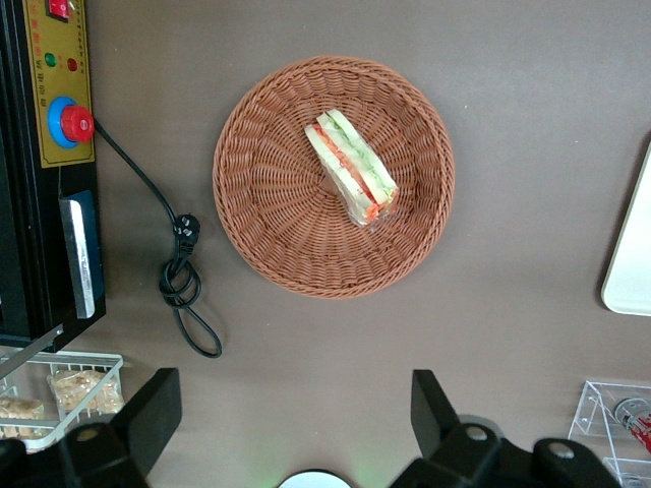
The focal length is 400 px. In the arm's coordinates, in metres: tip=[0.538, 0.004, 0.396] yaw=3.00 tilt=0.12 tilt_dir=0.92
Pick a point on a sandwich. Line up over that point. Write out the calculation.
Sandwich: pixel (364, 183)
Going straight down, the gripper lands at: (333, 212)
Gap right in the image ≈ 0.037 m
Gap up in the image ≈ 0.049 m
Image right, in the arm's axes = (cos(yaw), sin(yaw)) = (cos(3.00), sin(3.00)) = (-0.990, 0.141)
Image up, in the arm's axes = (-sin(yaw), cos(yaw)) = (-0.141, -0.990)
Move = gap right × image right + gap up × image up = 0.037 × (-0.990, 0.141) + 0.049 × (-0.141, -0.990) = (-0.044, -0.043) m
New position = tip + move = (0.538, 0.004) + (-0.044, -0.043) = (0.494, -0.039) m
Distance to move = √((-0.044)² + (-0.043)²) = 0.062 m
Lined up already (within 0.02 m)? 0.062 ≥ 0.02, so no
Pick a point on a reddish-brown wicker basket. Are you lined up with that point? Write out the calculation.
Reddish-brown wicker basket: pixel (286, 221)
Going straight down, the gripper lands at: (333, 212)
Gap right in the image ≈ -0.064 m
Gap up in the image ≈ -0.011 m
Image right, in the arm's axes = (cos(yaw), sin(yaw)) = (cos(3.00), sin(3.00)) = (-0.990, 0.141)
Image up, in the arm's axes = (-sin(yaw), cos(yaw)) = (-0.141, -0.990)
Move = gap right × image right + gap up × image up = -0.064 × (-0.990, 0.141) + (-0.011) × (-0.141, -0.990) = (0.065, 0.002) m
New position = tip + move = (0.538, 0.004) + (0.065, 0.002) = (0.603, 0.006) m
Distance to move = √(0.065² + 0.002²) = 0.065 m
Lined up (within 0.02 m)? 0.065 ≥ 0.02, so no
